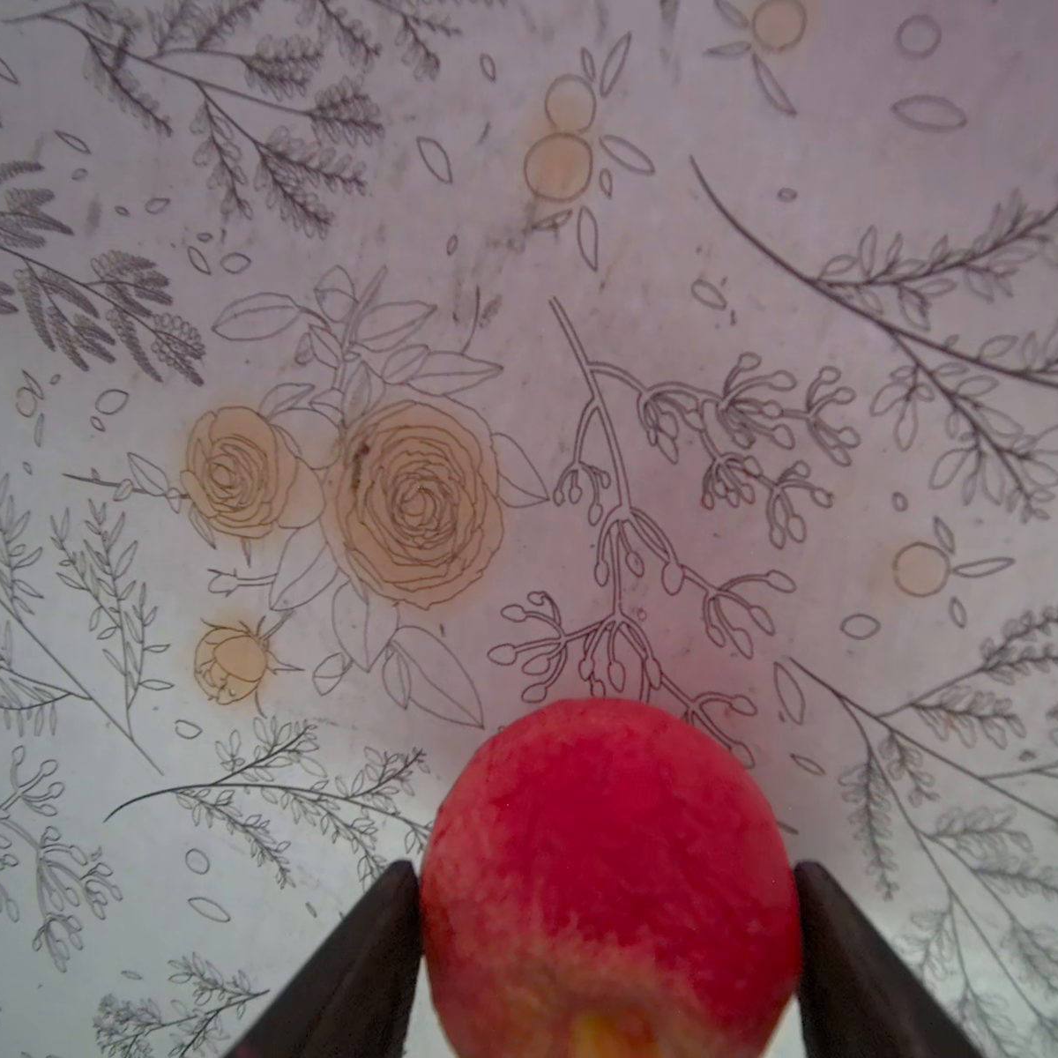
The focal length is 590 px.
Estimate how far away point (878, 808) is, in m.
0.110
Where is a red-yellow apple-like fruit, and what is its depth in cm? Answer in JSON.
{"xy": [609, 905], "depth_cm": 7.5}
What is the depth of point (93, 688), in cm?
13.9
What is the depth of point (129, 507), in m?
0.132
